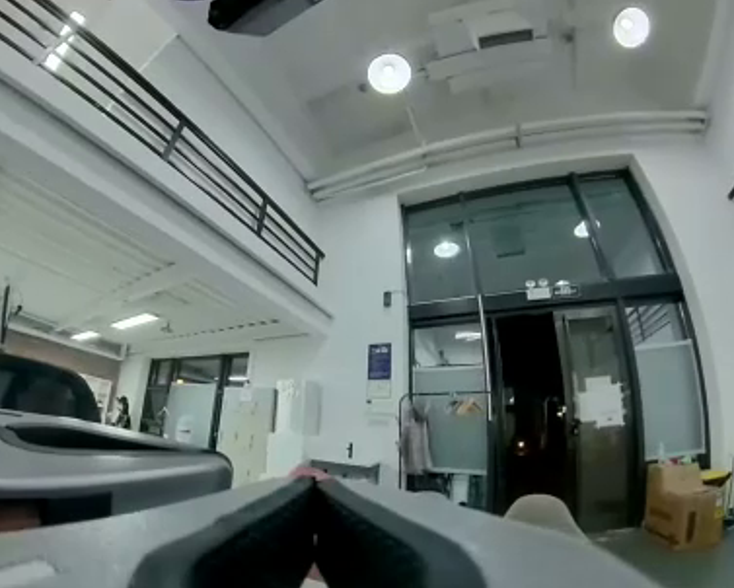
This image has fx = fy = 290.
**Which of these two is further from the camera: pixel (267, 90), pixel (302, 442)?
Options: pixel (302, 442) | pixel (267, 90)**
pixel (267, 90)

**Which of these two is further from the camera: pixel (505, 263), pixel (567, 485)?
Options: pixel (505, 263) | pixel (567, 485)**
pixel (505, 263)

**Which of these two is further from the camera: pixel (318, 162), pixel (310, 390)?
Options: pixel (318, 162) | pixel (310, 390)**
pixel (318, 162)

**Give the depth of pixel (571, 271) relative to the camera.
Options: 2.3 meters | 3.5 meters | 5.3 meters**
3.5 meters

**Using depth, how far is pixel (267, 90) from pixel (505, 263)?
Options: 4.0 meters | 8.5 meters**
4.0 meters

